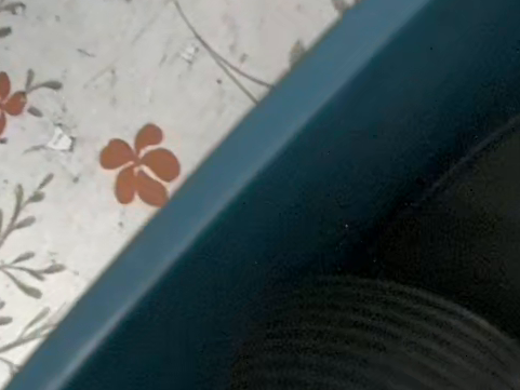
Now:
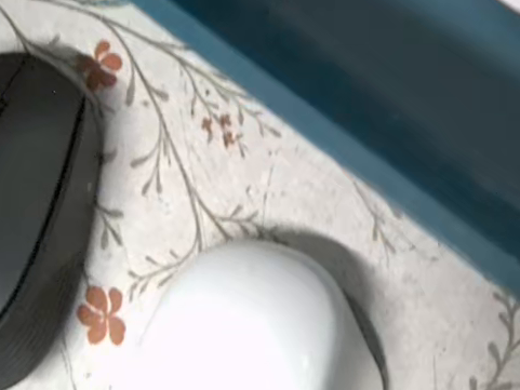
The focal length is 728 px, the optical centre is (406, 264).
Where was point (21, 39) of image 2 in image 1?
out of view
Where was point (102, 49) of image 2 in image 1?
out of view
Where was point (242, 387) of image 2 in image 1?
out of view
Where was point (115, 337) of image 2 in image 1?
out of view
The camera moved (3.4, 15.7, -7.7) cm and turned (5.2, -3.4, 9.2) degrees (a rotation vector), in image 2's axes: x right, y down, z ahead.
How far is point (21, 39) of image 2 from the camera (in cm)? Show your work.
Same point in image 1: out of view, so can't triangulate
Estimated depth: about 24.0 cm
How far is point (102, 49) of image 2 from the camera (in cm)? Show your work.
Same point in image 1: out of view, so can't triangulate
Estimated depth: about 23.3 cm
